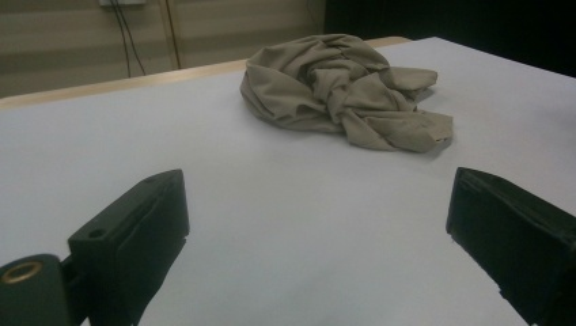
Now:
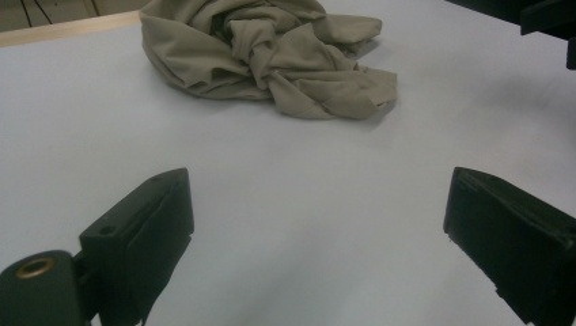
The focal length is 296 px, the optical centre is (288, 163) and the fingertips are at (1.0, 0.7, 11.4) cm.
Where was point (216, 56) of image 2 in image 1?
[301, 96]
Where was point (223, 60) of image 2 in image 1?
[306, 99]
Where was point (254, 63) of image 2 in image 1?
[331, 102]
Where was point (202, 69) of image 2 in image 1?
[290, 105]
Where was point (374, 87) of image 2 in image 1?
[432, 126]
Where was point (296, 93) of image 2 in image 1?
[365, 127]
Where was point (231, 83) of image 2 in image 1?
[310, 118]
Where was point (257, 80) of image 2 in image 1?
[332, 116]
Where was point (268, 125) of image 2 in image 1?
[338, 153]
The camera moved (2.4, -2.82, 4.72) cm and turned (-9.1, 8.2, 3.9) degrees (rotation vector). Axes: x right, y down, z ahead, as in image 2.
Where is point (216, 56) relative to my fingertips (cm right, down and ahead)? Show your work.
Same point in image 1: (301, 96)
Lens distortion: small
With the camera's turn undone = (301, 96) rotated by (9.1, -8.2, -3.9) degrees = (252, 44)
Parallax in x = 252 - 216 = 36 px
Pixels from centre = 252 - 288 = -36 px
Depth = (focal length * move right - pixels from centre * move ahead) / parallax = (296 * 2.4 - (-36) * 4.72) / 36 = (710.4 - (-169.92)) / 36 = 880.32 / 36 = 24.5 cm
Right of the camera = (x - centre x) * depth / focal length = (216 - 288) * 24.5 / 296 = -6.0 cm
Down from the camera = (y - centre y) * depth / focal length = (56 - 163) * 24.5 / 296 = -8.9 cm
Offset = (right, down, depth) - fingertips = (-6.0, -8.9, 24.5) - (1.0, 0.7, 11.4) = (-7.0, -9.6, 13.1) cm
Between the fingers? no
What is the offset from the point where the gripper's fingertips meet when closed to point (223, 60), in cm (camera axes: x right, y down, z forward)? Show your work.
Same point in image 1: (306, 99)
Lens distortion: small
With the camera's turn undone = (306, 99) rotated by (9.1, -8.2, -3.9) degrees = (257, 48)
Parallax in x = 257 - 223 = 34 px
Pixels from centre = 257 - 288 = -31 px
Depth = (focal length * move right - pixels from centre * move ahead) / parallax = (296 * 2.4 - (-31) * 4.72) / 34 = (710.4 - (-146.32)) / 34 = 856.72 / 34 = 25.2 cm
Right of the camera = (x - centre x) * depth / focal length = (223 - 288) * 25.2 / 296 = -5.5 cm
Down from the camera = (y - centre y) * depth / focal length = (60 - 163) * 25.2 / 296 = -8.8 cm
Offset = (right, down, depth) - fingertips = (-5.5, -8.8, 25.2) - (1.0, 0.7, 11.4) = (-6.5, -9.5, 13.8) cm
Between the fingers? no
